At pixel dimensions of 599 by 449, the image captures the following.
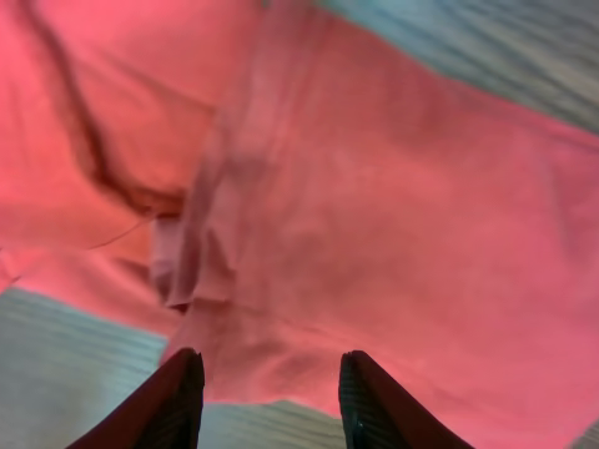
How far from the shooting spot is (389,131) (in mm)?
166

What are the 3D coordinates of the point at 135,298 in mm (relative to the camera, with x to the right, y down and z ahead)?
(-84, 38, 200)

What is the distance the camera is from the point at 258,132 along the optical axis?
6.40 inches

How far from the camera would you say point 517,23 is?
155 mm

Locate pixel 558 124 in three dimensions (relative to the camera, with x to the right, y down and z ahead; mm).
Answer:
(104, -41, 170)

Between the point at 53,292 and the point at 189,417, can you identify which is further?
the point at 53,292

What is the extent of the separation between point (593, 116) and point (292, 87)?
121 mm

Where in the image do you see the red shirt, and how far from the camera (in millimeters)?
(436, 225), 183 millimeters

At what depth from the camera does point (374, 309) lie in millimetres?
198

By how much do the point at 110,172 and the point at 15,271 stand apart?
0.07 metres

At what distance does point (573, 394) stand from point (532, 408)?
0.072 feet

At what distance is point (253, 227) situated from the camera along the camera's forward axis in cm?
17.8

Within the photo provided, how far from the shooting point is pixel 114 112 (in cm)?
15.5

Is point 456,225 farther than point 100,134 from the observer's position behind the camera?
Yes

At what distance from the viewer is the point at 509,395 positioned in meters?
0.22

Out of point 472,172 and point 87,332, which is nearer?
point 472,172

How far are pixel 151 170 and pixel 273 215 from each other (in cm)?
5.6

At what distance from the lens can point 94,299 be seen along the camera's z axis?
20.0cm
